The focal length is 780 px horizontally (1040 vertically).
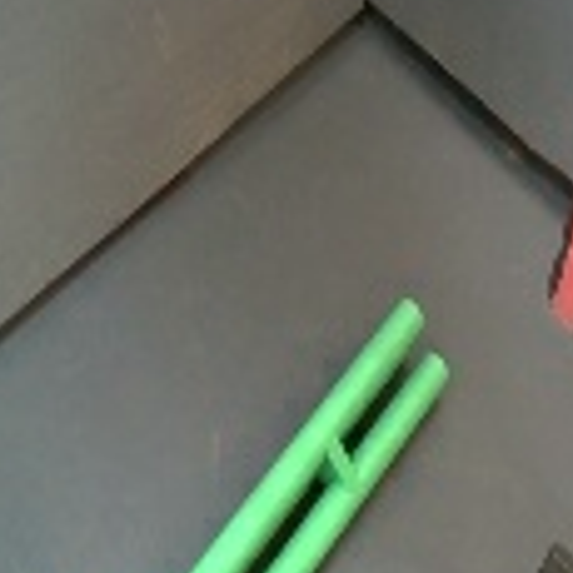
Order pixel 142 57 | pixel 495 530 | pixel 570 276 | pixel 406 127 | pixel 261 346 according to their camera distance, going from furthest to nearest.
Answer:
1. pixel 406 127
2. pixel 142 57
3. pixel 261 346
4. pixel 495 530
5. pixel 570 276

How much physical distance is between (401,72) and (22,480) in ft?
0.74

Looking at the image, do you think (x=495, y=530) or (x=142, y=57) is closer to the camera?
(x=495, y=530)

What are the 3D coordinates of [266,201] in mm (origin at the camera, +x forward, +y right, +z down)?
(361, -9, -30)

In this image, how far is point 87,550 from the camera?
29.7 centimetres

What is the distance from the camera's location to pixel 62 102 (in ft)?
1.10

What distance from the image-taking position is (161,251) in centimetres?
35.3

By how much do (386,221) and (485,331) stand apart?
0.06 meters

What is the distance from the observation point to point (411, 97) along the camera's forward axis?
38.2 centimetres

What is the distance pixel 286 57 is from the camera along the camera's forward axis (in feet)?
1.26

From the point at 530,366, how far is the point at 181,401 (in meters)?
0.14

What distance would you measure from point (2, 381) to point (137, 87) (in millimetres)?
110

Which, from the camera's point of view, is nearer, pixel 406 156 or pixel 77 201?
pixel 77 201

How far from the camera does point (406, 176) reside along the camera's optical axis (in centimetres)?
36.2

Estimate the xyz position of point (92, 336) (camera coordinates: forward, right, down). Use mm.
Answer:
(337, -81, 15)

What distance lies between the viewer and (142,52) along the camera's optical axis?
0.35 m

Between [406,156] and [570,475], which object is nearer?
[570,475]

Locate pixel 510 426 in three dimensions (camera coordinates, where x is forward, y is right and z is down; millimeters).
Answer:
(305, 89, 41)

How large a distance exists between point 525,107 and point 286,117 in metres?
0.11

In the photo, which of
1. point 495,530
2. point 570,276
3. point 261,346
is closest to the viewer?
point 570,276

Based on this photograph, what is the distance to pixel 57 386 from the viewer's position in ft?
1.08

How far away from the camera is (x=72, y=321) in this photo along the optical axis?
0.34 meters

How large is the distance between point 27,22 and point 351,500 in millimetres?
196
